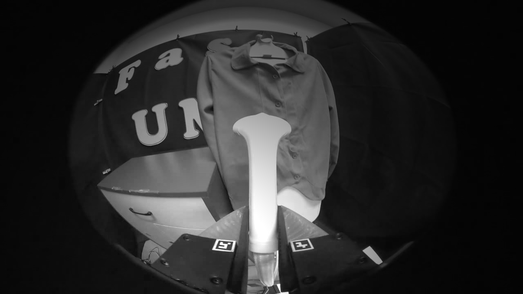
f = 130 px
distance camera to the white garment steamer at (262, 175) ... 137 millimeters
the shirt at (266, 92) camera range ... 325 millimeters
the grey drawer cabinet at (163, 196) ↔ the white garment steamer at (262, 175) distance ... 251 millimeters
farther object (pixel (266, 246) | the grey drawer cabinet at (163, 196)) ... the grey drawer cabinet at (163, 196)
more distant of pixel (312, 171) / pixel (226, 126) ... pixel (312, 171)
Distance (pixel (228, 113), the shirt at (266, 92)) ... 116 millimeters
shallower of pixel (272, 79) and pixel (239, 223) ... pixel (239, 223)
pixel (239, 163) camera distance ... 355 millimeters
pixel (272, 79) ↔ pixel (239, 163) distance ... 282 millimeters
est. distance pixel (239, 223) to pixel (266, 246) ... 37 millimeters
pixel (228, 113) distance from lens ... 324 millimeters
